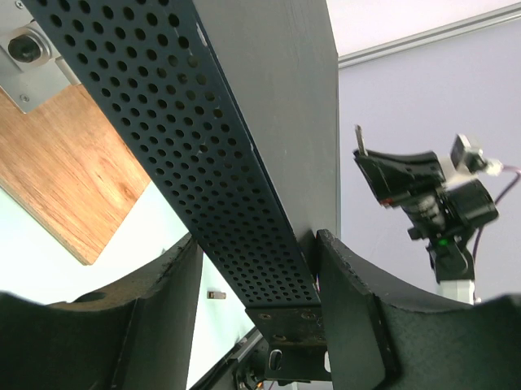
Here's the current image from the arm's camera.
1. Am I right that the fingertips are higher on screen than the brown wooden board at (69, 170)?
No.
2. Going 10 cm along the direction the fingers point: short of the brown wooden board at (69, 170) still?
Yes
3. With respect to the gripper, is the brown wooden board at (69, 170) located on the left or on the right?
Looks like left.
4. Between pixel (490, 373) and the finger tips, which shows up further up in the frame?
In the frame, the finger tips appear further up.
